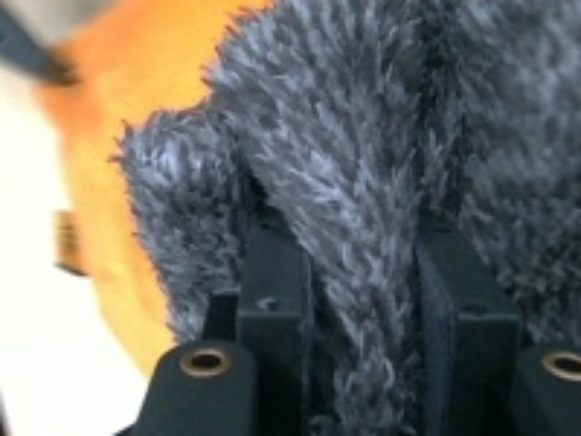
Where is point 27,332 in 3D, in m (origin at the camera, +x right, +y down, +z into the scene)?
(-0.092, 0.040, 0.220)

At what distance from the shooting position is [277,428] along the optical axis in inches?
2.88

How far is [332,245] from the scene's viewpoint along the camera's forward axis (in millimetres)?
81

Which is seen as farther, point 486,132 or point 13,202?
point 13,202

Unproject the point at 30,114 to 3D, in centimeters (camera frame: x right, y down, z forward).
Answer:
(-11.1, -4.4, 26.8)

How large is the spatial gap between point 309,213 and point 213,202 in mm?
13

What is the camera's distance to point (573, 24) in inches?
3.11

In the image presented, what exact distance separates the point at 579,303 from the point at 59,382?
17.3 cm

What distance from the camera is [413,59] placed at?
8.4 cm

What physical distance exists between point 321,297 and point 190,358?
0.021 m

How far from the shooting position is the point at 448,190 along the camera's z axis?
0.091 meters

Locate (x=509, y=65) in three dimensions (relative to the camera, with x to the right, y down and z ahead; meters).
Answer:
(0.029, -0.020, 0.083)

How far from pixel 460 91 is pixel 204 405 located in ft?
0.177

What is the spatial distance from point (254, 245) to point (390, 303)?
0.064ft

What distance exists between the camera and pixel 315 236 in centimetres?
8.2

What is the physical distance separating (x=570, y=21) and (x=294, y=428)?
6.0 centimetres

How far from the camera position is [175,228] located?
0.281 feet

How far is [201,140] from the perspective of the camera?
8.6 cm

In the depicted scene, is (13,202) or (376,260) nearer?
(376,260)

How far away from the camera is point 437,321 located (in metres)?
0.075
